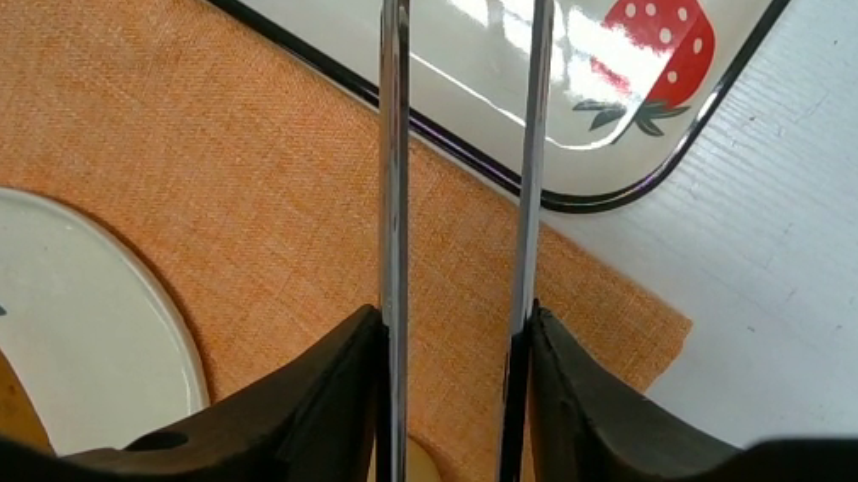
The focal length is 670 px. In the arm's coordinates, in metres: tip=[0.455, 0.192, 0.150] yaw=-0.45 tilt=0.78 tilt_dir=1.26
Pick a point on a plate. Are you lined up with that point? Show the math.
Plate: at (95, 340)
Where the gripper would land if it went straight down: (507, 256)
Error right in the image ≈ -0.188 m
Error up in the image ≈ -0.044 m
Image right, in the arm's axes = (cos(yaw), sin(yaw)) = (cos(-0.45), sin(-0.45)) = (0.900, -0.435)
Image up, in the arm's axes = (-sin(yaw), cos(yaw)) = (0.435, 0.900)
Move = error right × image right + error up × image up = -0.188 × (0.900, -0.435) + (-0.044) × (0.435, 0.900) = (-0.188, 0.042) m
Target = tip + move = (0.455, 0.192) + (-0.188, 0.042) = (0.267, 0.234) m
Distance to move = √((-0.188)² + 0.042²) = 0.193 m
Lined up (within 0.02 m)? 0.193 ≥ 0.02, so no
